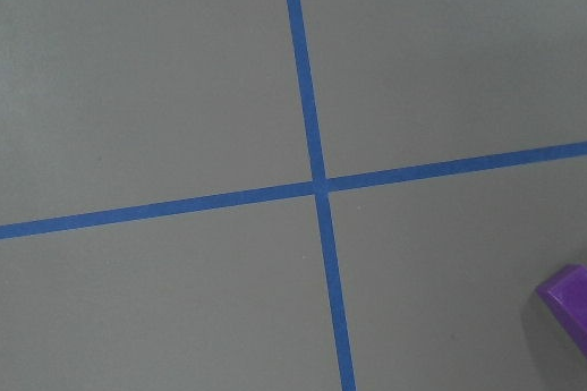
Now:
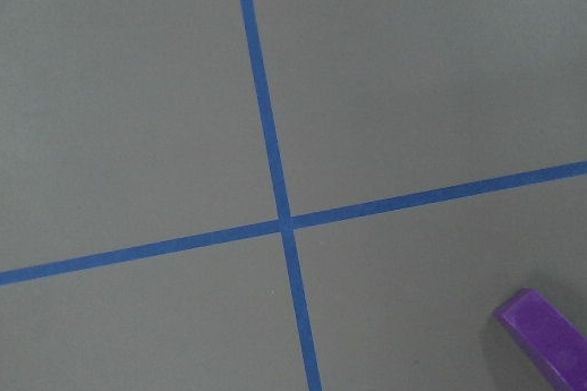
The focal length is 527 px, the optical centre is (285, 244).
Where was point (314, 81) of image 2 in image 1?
[357, 34]
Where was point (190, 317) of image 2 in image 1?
[215, 281]
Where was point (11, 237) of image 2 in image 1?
[26, 188]
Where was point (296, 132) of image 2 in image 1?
[335, 88]
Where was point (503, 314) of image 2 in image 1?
[549, 290]
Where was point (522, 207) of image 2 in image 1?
[573, 179]
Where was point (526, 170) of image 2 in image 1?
[578, 139]
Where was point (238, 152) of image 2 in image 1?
[272, 107]
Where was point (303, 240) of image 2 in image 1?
[338, 204]
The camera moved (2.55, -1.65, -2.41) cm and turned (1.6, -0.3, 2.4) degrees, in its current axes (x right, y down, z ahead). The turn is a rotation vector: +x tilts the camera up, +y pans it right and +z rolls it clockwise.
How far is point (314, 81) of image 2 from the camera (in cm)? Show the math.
Same point in image 1: (357, 34)
Lens distortion: small
Without the rotation = (357, 34) rotated by (-1.6, 0.3, -2.4) degrees = (351, 48)
Parallax in x = 351 − 314 = 37 px
Pixels from centre = 351 − 285 = 66 px
Depth = (focal length × move right − pixels from centre × move ahead) / parallax = (527 × 2.55 − 66 × (-2.41)) / 37 = (1343.85 − (-159.06)) / 37 = 1502.91 / 37 = 40.6 cm
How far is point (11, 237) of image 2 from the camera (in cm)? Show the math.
Same point in image 1: (26, 188)
Lens distortion: small
Without the rotation = (26, 188) rotated by (-1.6, 0.3, -2.4) degrees = (28, 214)
Parallax in y = 214 − 237 = -23 px
Pixels from centre = 214 − 244 = -30 px
Depth = (focal length × move down − pixels from centre × move ahead) / parallax = (527 × (-1.65) − (-30) × (-2.41)) / (-23) = (-869.55 − 72.3) / (-23) = -941.85 / (-23) = 41.0 cm
